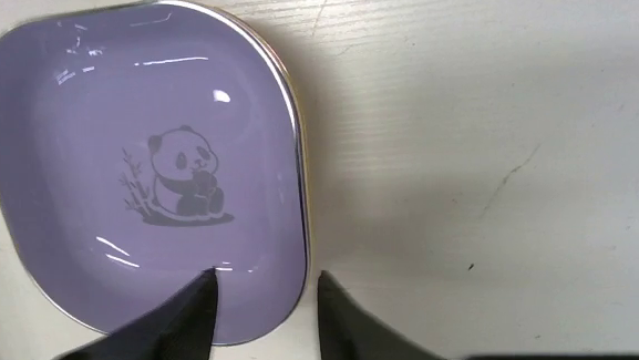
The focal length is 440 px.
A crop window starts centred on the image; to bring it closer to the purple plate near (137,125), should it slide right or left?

left

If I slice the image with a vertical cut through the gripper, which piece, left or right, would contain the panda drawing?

left

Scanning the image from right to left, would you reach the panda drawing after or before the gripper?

after

